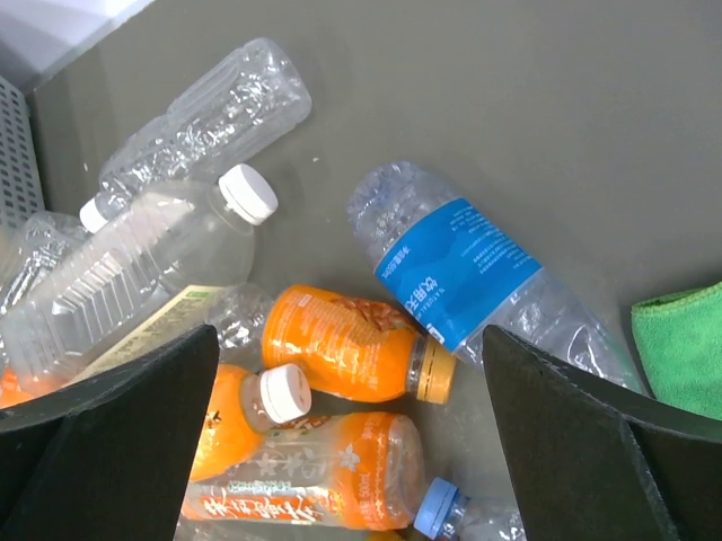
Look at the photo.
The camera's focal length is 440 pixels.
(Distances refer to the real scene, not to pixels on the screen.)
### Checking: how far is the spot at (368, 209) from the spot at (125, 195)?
The estimated distance from the spot at (125, 195) to the spot at (368, 209) is 19.0cm.

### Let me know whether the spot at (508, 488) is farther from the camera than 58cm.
no

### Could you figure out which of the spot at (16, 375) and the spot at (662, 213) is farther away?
In this photo, of the spot at (16, 375) and the spot at (662, 213), the more distant one is the spot at (16, 375).

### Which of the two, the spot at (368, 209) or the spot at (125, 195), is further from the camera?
Of the pair the spot at (368, 209) and the spot at (125, 195), the one farther out is the spot at (125, 195).

